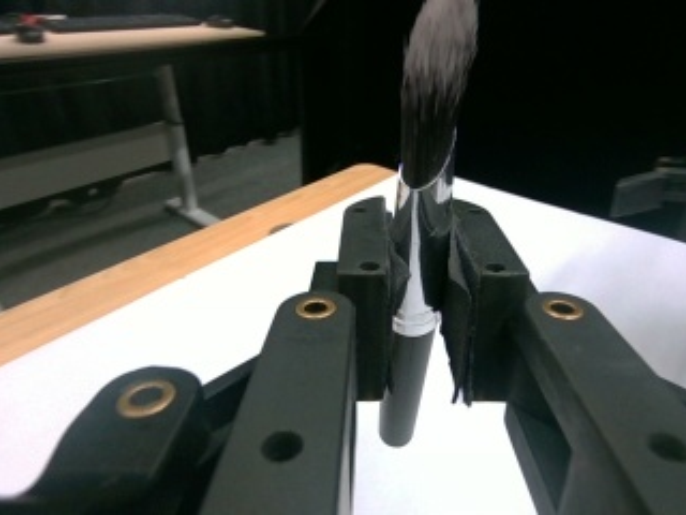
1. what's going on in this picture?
a black robot gripper is holding a makeup brush with a silver band over a white surface with a wooden edge, with another table in the dark background.
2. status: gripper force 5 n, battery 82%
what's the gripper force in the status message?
5 n
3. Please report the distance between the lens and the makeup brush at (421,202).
About 0.09 meters
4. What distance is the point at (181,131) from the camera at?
About 1.80 meters
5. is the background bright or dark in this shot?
mostly dark
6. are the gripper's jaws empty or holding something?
they're closed around a brush.
